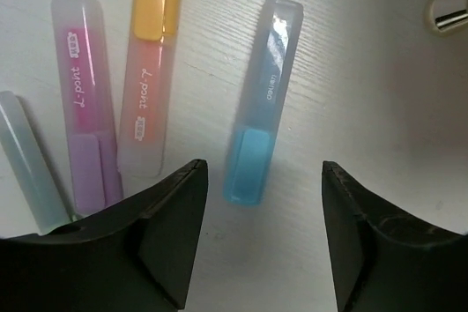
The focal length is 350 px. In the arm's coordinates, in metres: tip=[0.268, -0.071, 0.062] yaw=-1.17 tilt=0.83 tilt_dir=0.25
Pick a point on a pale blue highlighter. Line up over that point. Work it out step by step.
Pale blue highlighter: pixel (257, 122)
Going straight down, the gripper lands at: (253, 155)
Gap right in the image: about 0.002 m
Gap up in the image: about 0.019 m
Image right, in the arm's axes = (cos(yaw), sin(yaw)) = (cos(-1.17), sin(-1.17)) = (0.390, -0.921)
Image up, in the arm's axes = (-sin(yaw), cos(yaw)) = (0.921, 0.390)
Move = gap right * image right + gap up * image up = 0.002 * (0.390, -0.921) + 0.019 * (0.921, 0.390) = (0.018, 0.006) m
Target = tip + move = (0.268, -0.071) + (0.018, 0.006) = (0.286, -0.065) m
Length of the move = sqrt(0.018^2 + 0.006^2) = 0.019 m
Lined up already (within 0.02 m)? 0.019 < 0.02, so yes
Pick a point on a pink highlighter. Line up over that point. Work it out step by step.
Pink highlighter: pixel (75, 10)
Going straight down, the gripper lands at: (253, 155)
Gap right in the image: about -0.091 m
Gap up in the image: about 0.077 m
Image right, in the arm's axes = (cos(yaw), sin(yaw)) = (cos(-1.17), sin(-1.17)) = (0.390, -0.921)
Image up, in the arm's axes = (-sin(yaw), cos(yaw)) = (0.921, 0.390)
Move = gap right * image right + gap up * image up = -0.091 * (0.390, -0.921) + 0.077 * (0.921, 0.390) = (0.035, 0.114) m
Target = tip + move = (0.268, -0.071) + (0.035, 0.114) = (0.303, 0.043) m
Length of the move = sqrt(0.035^2 + 0.114^2) = 0.119 m
Lined up already (within 0.02 m)? 0.119 >= 0.02, so no
